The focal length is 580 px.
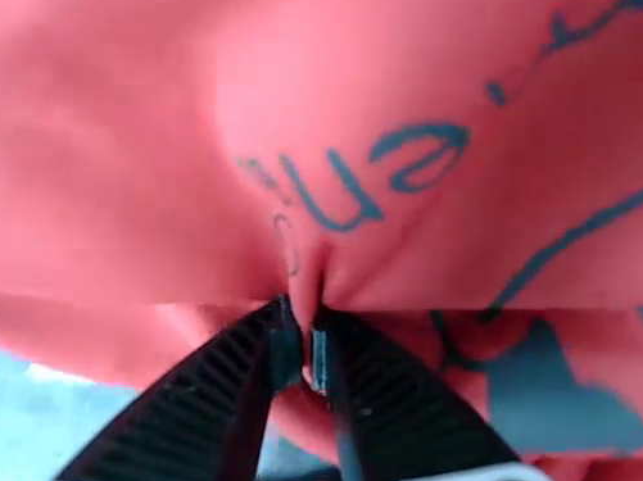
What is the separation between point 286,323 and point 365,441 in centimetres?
4.0

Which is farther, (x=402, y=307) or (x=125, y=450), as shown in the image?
(x=402, y=307)

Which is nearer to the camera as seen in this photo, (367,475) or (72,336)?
(367,475)

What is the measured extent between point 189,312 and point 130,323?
0.052ft

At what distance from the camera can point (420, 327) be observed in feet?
0.464

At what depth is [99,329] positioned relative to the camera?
147mm

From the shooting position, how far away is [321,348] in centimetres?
12.1

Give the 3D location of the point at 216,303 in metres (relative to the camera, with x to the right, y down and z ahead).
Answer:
(-0.025, 0.015, 0.141)

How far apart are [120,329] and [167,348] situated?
0.042 feet

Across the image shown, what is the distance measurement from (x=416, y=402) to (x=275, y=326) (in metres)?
0.036

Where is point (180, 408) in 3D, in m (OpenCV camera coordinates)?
(-0.023, 0.027, 0.096)

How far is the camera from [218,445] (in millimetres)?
89

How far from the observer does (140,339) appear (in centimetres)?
14.9

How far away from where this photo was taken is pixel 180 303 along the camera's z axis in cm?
14.1

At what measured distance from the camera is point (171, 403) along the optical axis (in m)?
0.097

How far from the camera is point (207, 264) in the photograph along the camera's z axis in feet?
0.443

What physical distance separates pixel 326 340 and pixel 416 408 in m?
0.028

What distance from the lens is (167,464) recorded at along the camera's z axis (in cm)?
8.5

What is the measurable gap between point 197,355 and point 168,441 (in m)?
0.021

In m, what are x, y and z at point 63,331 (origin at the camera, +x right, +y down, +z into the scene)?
(-0.064, 0.022, 0.146)

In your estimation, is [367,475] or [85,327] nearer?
[367,475]
